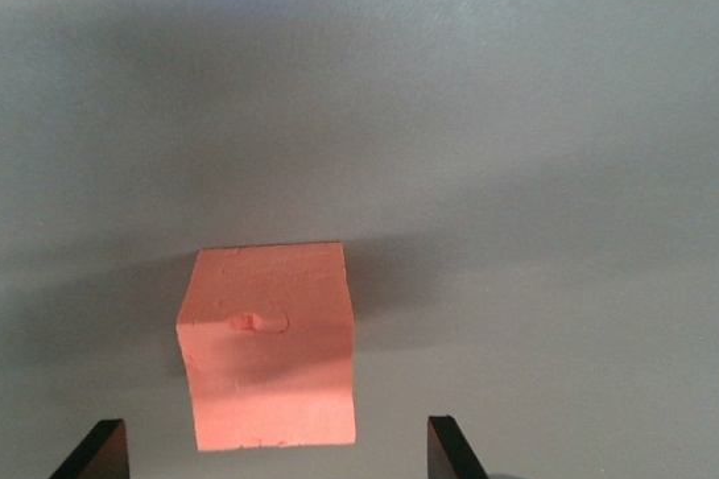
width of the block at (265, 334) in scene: 6.2 cm
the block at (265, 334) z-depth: 18.3 cm
